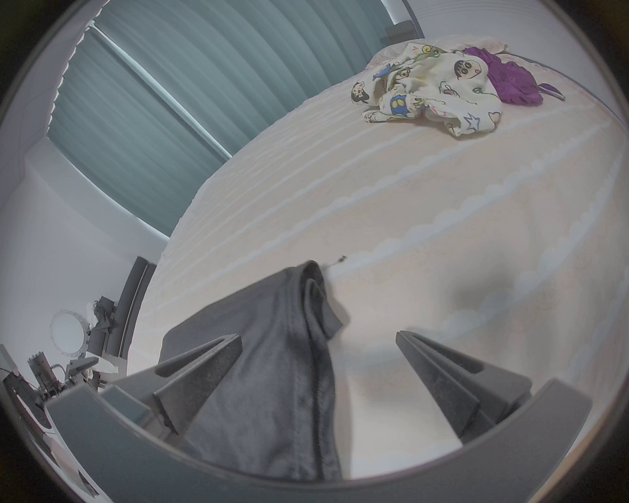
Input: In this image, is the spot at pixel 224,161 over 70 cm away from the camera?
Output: Yes
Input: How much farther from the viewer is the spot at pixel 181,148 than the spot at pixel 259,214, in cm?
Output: ~87.5 cm
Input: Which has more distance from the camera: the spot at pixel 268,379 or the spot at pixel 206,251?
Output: The spot at pixel 206,251
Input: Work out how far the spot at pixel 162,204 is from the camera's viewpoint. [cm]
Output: ~155.1 cm
